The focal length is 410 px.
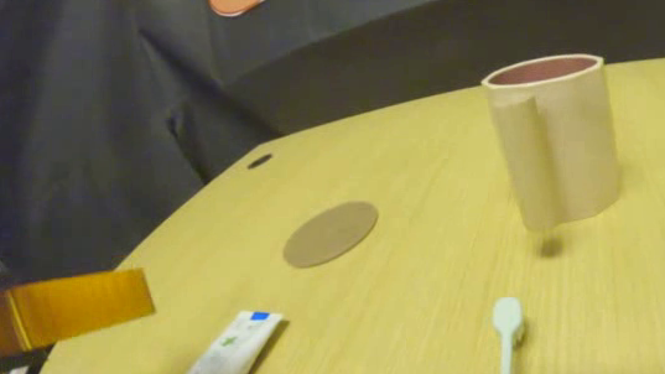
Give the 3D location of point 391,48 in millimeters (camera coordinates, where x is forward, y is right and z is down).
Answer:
(649, 83, -269)

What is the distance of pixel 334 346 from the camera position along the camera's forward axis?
0.742ft

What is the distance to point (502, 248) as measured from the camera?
9.01 inches

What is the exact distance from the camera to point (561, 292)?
0.17 m

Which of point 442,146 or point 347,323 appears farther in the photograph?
point 442,146

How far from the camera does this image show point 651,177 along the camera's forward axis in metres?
0.21

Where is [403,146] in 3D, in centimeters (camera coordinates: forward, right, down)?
(48.5, 8.6, -5.6)

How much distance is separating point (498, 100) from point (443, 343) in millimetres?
151

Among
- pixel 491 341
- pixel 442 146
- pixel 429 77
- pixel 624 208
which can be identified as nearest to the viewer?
pixel 491 341

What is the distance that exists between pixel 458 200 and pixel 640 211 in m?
0.14

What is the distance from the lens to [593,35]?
0.47 m

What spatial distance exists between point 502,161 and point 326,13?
1.673 feet

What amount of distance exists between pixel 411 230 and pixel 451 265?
64 mm

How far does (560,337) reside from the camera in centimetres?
14.9

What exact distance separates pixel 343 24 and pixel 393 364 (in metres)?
0.64

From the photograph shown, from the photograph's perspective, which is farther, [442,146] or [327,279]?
[442,146]

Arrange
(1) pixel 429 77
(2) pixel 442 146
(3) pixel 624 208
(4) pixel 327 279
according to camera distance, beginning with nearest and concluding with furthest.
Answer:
1. (3) pixel 624 208
2. (4) pixel 327 279
3. (2) pixel 442 146
4. (1) pixel 429 77

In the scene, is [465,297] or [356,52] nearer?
[465,297]

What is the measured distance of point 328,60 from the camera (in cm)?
71.9

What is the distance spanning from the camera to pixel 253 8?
29.73 inches

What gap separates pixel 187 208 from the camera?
0.76 metres

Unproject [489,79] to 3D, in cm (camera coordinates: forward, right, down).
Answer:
(23.0, 9.4, -7.9)

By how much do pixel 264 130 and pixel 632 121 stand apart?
2.493 ft
